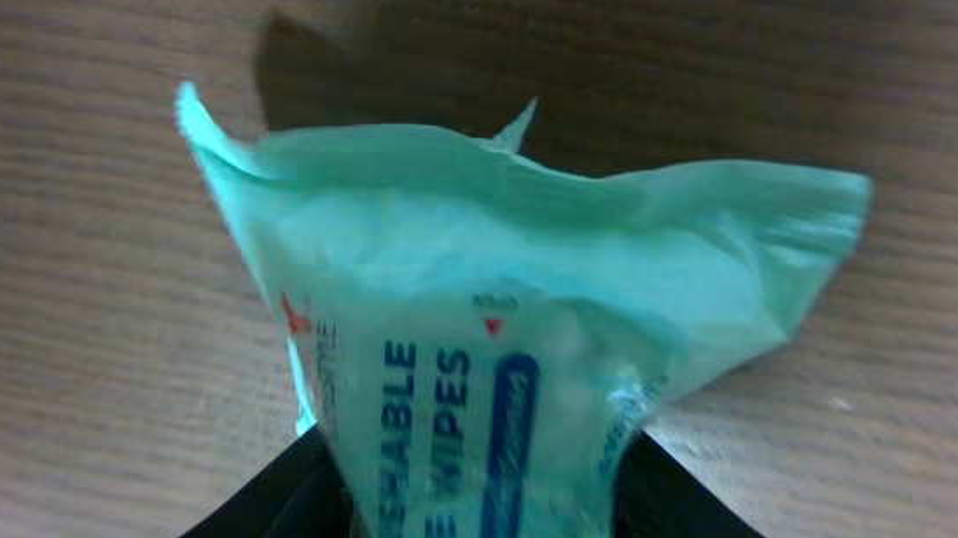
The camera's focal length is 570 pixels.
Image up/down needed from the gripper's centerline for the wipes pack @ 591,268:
up
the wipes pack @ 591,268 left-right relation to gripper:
right
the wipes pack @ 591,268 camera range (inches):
3
